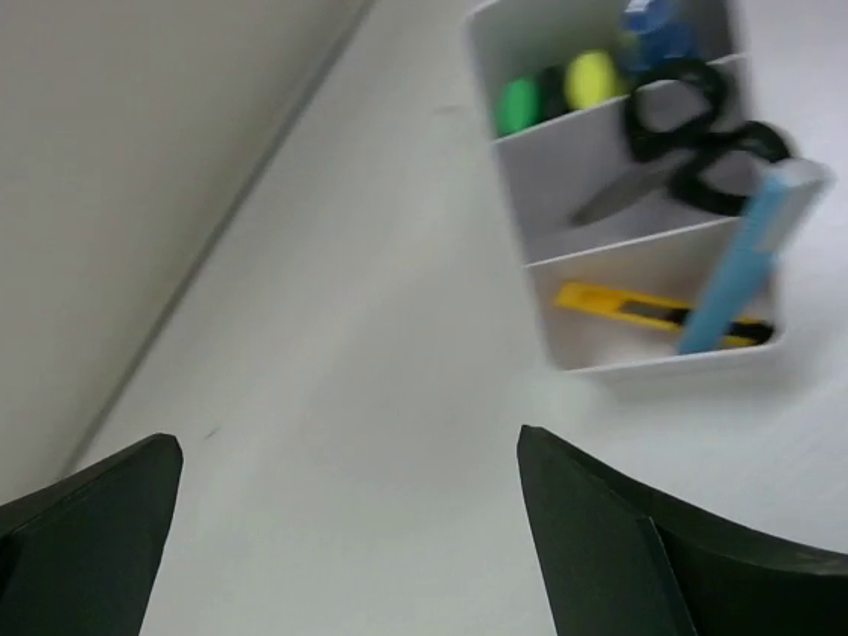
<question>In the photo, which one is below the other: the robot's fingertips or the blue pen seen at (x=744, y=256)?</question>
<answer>the robot's fingertips</answer>
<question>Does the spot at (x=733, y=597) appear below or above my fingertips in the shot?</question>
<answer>below</answer>
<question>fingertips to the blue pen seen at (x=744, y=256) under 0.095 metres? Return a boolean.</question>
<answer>false</answer>
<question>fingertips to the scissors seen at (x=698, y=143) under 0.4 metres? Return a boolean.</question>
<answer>true</answer>
